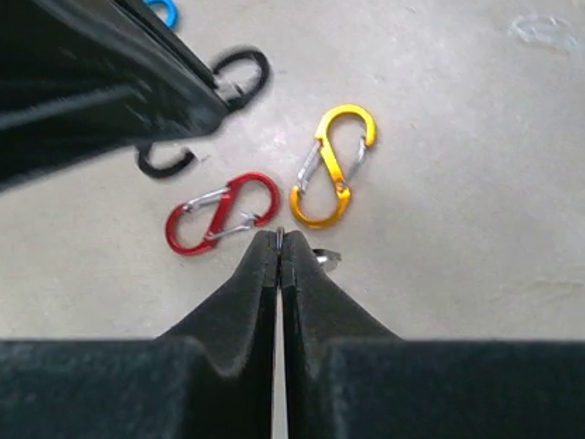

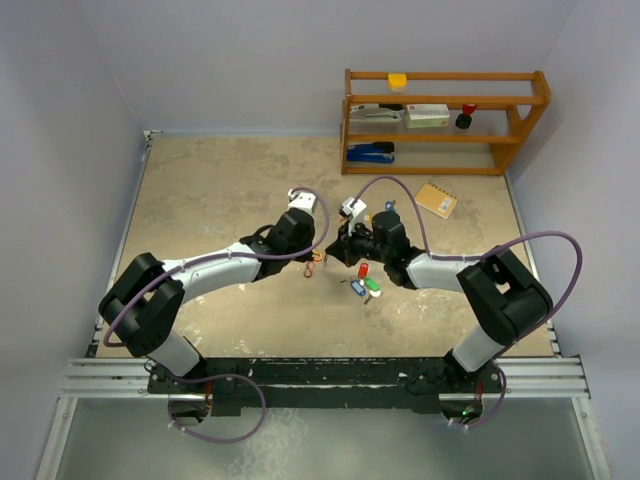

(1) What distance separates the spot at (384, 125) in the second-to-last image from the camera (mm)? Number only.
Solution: 217
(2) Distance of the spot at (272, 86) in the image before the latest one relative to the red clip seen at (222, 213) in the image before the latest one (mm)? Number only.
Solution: 58
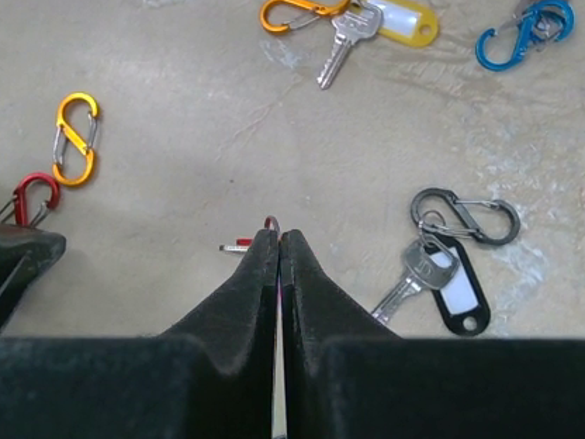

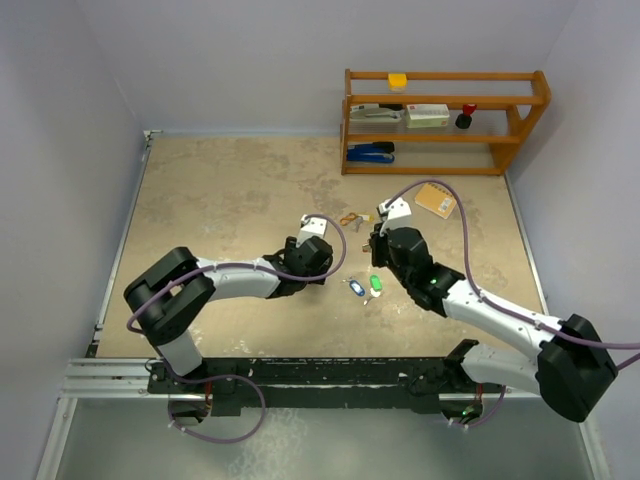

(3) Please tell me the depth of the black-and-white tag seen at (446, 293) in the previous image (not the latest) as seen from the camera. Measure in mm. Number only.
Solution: 263
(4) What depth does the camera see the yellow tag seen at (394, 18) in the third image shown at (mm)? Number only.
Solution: 288
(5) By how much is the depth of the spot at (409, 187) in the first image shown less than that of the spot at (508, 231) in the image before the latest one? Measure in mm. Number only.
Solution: 58
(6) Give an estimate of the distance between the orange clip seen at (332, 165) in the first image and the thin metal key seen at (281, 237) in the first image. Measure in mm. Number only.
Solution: 81
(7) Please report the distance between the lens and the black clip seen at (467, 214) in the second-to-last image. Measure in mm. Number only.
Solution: 267
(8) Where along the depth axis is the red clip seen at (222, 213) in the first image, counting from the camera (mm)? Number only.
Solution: 223
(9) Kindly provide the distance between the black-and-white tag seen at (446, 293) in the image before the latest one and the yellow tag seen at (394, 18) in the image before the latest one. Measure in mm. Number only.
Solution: 144
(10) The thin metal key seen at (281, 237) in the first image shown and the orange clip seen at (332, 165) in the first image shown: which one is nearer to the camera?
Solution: thin metal key
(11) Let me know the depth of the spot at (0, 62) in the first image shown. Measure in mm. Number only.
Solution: 112
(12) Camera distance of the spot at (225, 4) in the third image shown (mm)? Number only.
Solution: 300
